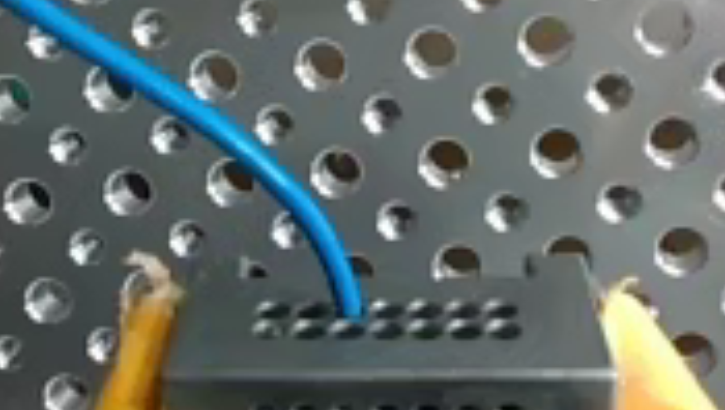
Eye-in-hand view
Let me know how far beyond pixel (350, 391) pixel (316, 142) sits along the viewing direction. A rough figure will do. Around 11 cm.
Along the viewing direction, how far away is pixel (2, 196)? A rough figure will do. Around 24 cm.
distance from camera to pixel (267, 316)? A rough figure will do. Around 13 cm.
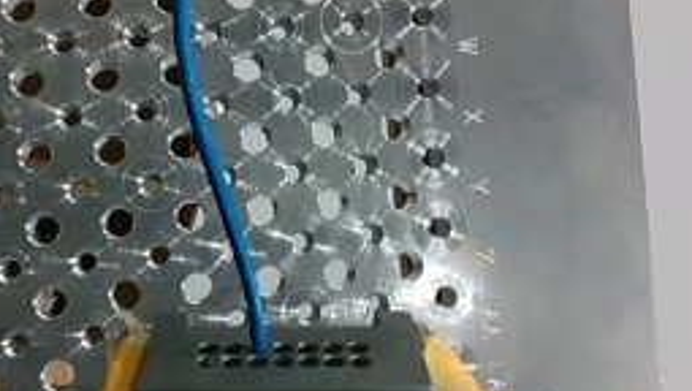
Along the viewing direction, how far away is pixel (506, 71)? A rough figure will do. Around 24 cm.
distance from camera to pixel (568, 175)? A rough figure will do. Around 24 cm.
